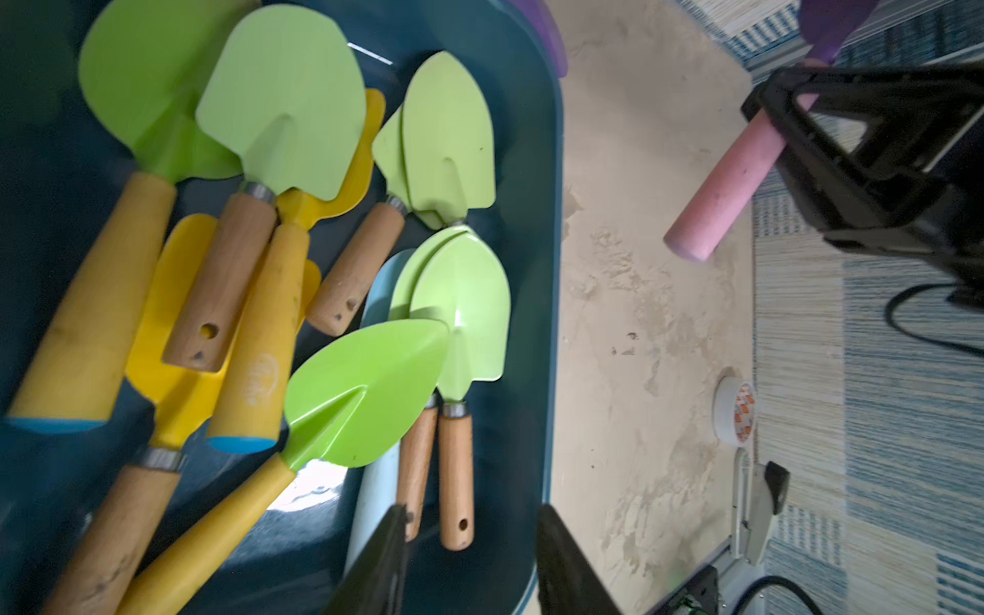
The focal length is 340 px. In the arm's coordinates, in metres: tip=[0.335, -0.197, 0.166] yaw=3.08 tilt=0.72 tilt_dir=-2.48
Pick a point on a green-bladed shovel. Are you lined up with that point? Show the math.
Green-bladed shovel: at (368, 388)
Where the gripper would land, going straight down: (354, 386)
Gap right in the image: about 0.007 m
Gap up in the image: about -0.003 m
Image right, in the arm's axes = (cos(yaw), sin(yaw)) = (cos(3.08), sin(3.08)) = (-0.998, 0.062)
Image up, in the arm's axes = (-sin(yaw), cos(yaw)) = (-0.062, -0.998)
Move = gap right * image right + gap up * image up = 0.007 * (-0.998, 0.062) + (-0.003) * (-0.062, -0.998) = (-0.007, 0.003) m
Goal = tip + move = (0.335, -0.197) + (-0.007, 0.003) = (0.328, -0.194) m
Length of the move = sqrt((-0.007)^2 + 0.003^2) = 0.008 m
Lined up (within 0.02 m)? 0.008 < 0.02, so yes
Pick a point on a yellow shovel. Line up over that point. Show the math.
Yellow shovel: at (152, 344)
Where the gripper would land, going straight down: (354, 386)
Gap right in the image: about -0.090 m
Gap up in the image: about 0.030 m
Image right, in the arm's axes = (cos(yaw), sin(yaw)) = (cos(3.08), sin(3.08)) = (-0.998, 0.062)
Image up, in the arm's axes = (-sin(yaw), cos(yaw)) = (-0.062, -0.998)
Move = gap right * image right + gap up * image up = -0.090 * (-0.998, 0.062) + 0.030 * (-0.062, -0.998) = (0.088, -0.036) m
Goal = tip + move = (0.335, -0.197) + (0.088, -0.036) = (0.423, -0.233) m
Length of the move = sqrt(0.088^2 + (-0.036)^2) = 0.095 m
Lined up before moving (within 0.02 m)? 0.095 >= 0.02, so no
